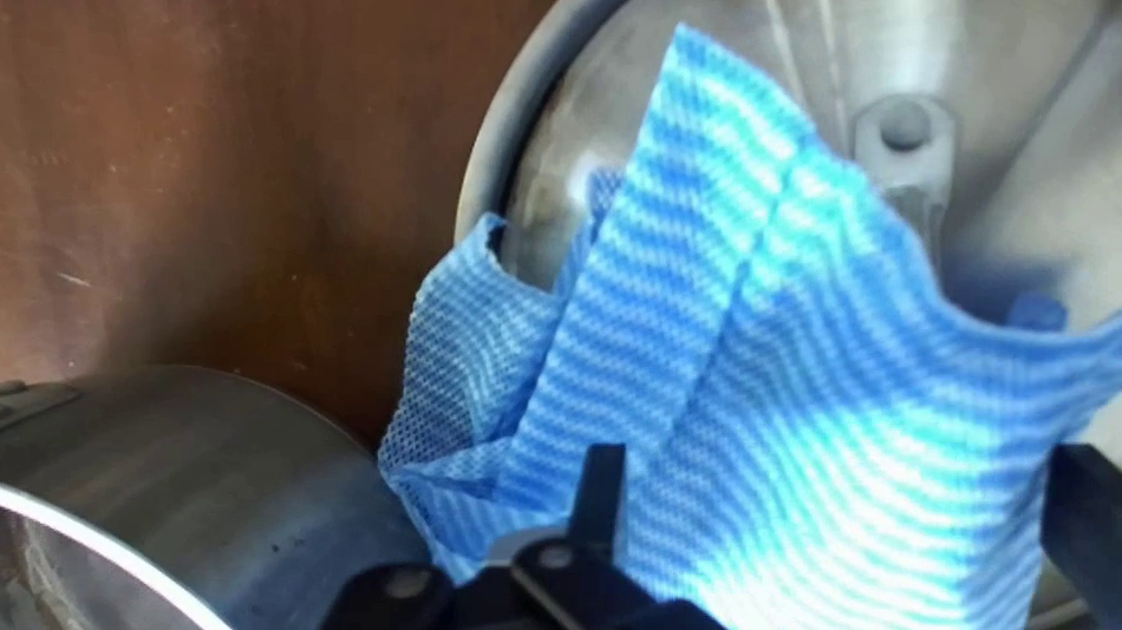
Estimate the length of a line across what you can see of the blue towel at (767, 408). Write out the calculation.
Physical size ≈ 13.5 cm
Opposite edges: (461, 243), (1040, 555)
Size in the image = √((1040 - 461)² + (555 - 243)²) = 658 px
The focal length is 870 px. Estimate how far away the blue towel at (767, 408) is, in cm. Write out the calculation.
Distance = focal length × physical size / size in the image = 870 × 13.5 / 658 = 17.8 cm
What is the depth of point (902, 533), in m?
0.161
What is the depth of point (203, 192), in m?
0.215
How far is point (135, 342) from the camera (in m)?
0.235
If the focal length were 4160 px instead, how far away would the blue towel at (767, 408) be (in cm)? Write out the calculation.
Distance = focal length × physical size / size in the image = 4160 × 13.5 / 658 = 85.3 cm
